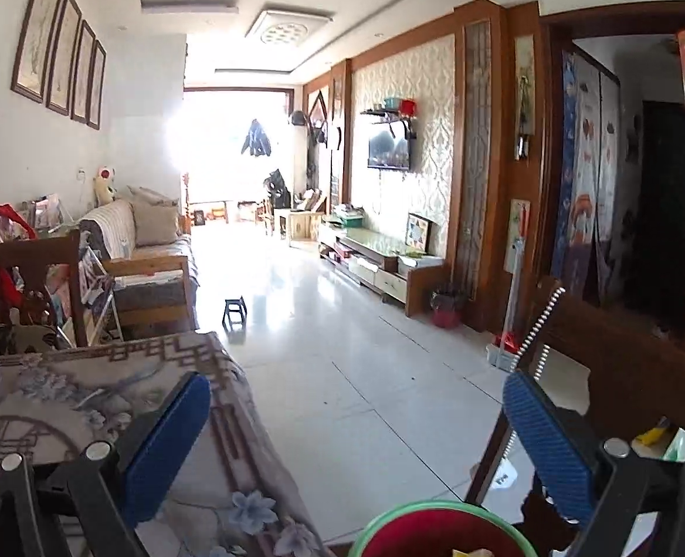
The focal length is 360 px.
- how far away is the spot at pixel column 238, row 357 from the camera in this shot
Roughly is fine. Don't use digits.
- two hundred nine centimetres
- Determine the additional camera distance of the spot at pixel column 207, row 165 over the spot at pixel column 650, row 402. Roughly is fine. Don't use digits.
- four hundred fifty-six centimetres
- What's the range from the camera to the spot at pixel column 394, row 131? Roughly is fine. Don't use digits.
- three hundred ten centimetres
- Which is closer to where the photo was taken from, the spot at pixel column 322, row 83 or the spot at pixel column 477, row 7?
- the spot at pixel column 477, row 7
